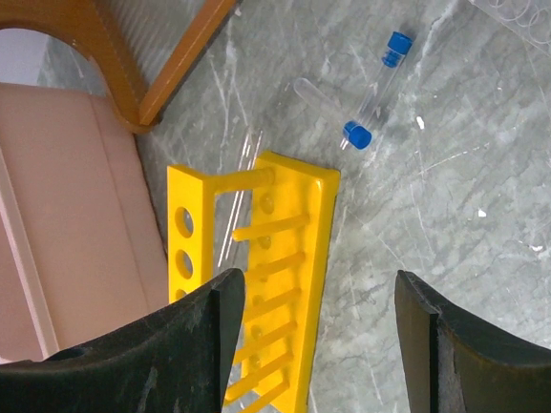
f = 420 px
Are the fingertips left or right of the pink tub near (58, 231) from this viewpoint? Right.
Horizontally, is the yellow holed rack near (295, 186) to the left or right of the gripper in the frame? Left.
